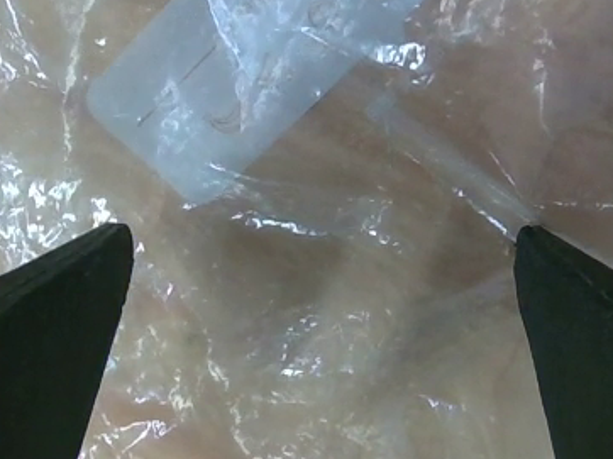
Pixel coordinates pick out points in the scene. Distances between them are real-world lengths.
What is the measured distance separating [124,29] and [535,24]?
92mm

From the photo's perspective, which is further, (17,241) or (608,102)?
(17,241)

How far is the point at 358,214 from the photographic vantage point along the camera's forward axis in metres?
0.154

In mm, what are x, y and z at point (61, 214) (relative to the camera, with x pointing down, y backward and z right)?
(-4, -171, -62)

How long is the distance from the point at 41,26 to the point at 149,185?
0.148 feet

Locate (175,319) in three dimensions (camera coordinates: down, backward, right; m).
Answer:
(0.022, -0.174, -0.033)

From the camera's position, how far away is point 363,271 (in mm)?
159

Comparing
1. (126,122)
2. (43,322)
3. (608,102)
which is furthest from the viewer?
(126,122)

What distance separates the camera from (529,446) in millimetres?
166

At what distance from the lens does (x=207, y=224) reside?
0.163 m

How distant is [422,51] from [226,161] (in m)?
0.052

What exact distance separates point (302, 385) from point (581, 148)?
9.0cm

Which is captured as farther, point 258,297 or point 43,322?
point 258,297

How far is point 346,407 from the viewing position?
0.173 metres

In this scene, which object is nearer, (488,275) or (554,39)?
(554,39)

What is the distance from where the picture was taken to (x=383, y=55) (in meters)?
0.140

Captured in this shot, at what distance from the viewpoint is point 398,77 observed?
0.141m

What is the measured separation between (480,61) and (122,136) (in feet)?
0.281

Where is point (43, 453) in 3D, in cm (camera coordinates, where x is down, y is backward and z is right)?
(3.6, -11.5, -4.3)

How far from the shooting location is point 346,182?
0.152 meters

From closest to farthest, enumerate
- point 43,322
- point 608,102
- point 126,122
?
point 43,322 → point 608,102 → point 126,122

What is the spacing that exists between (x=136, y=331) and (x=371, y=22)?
0.327 ft

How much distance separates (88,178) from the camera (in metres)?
0.166
